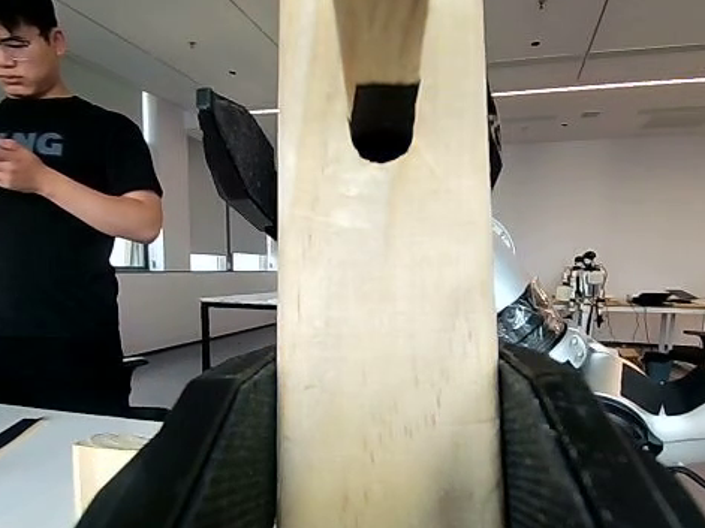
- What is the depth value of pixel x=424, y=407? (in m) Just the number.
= 0.075
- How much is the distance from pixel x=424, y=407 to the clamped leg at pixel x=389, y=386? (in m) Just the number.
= 0.007
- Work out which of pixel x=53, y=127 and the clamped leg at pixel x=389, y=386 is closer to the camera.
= clamped leg at pixel x=389, y=386
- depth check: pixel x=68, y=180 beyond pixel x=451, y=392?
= yes
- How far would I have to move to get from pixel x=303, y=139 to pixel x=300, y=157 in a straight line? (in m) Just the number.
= 0.003
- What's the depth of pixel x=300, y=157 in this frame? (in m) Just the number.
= 0.084
